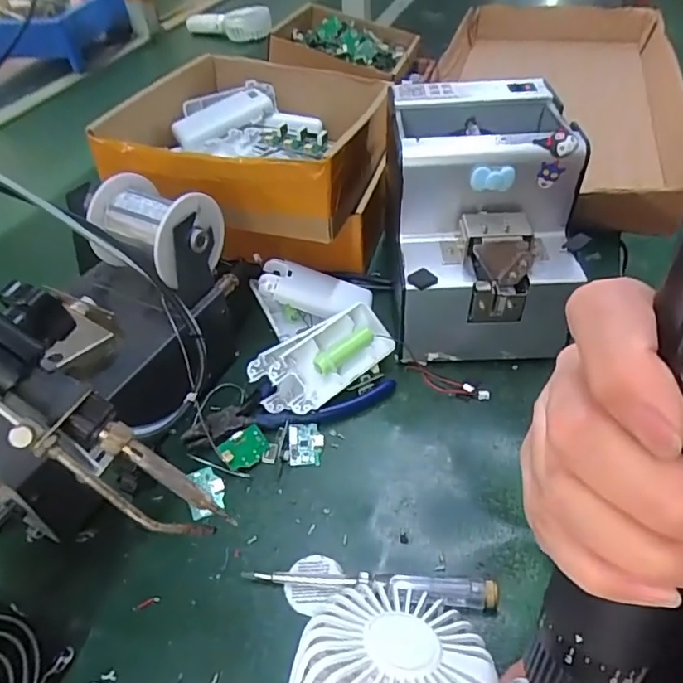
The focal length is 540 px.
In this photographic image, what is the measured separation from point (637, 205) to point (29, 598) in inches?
21.81

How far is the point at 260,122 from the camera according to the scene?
1.646 feet

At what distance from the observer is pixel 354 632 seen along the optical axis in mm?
235

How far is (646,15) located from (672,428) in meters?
0.976

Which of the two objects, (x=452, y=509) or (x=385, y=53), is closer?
(x=452, y=509)

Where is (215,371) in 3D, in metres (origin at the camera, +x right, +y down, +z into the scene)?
(-0.097, 0.023, 0.418)

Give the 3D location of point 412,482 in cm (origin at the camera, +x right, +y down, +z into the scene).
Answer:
(4.6, 9.2, 35.4)

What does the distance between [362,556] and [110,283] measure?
0.257 meters

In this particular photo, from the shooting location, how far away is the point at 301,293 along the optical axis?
439 millimetres

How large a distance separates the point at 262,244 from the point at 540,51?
2.298ft

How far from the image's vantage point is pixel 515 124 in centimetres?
42.0

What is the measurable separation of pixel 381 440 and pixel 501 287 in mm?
134

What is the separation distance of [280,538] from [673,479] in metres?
0.243

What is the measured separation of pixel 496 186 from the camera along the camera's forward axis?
0.370 metres

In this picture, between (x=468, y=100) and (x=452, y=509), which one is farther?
(x=468, y=100)

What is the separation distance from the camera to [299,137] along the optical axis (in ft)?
1.539

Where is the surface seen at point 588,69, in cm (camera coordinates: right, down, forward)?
(42.6, -47.0, 93.8)

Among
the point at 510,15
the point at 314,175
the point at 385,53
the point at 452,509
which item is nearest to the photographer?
the point at 452,509

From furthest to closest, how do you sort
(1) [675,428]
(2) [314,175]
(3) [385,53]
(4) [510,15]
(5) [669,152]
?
(5) [669,152]
(4) [510,15]
(3) [385,53]
(2) [314,175]
(1) [675,428]

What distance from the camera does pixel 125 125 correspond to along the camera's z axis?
0.587 m

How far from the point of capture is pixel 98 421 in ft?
0.710

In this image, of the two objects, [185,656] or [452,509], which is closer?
[185,656]

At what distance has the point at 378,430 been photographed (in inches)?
15.10
